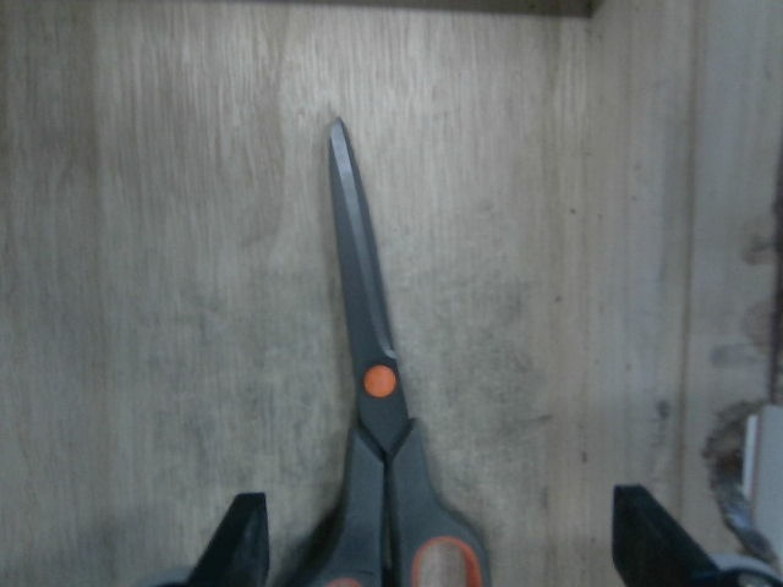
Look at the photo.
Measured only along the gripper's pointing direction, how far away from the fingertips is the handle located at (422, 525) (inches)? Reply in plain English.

I'd say 0.9 inches.

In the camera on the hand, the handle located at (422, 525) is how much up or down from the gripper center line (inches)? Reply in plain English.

You need 0.8 inches down.

